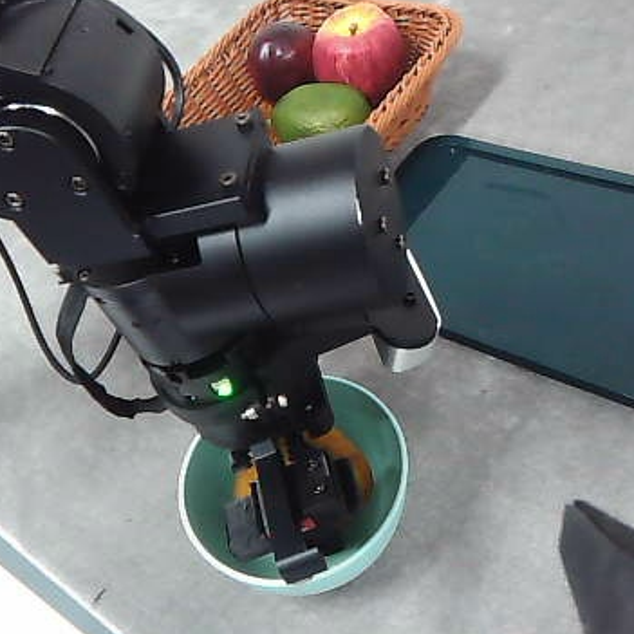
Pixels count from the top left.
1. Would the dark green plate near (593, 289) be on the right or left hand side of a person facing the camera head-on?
Left
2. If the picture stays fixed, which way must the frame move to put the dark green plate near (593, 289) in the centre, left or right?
Right
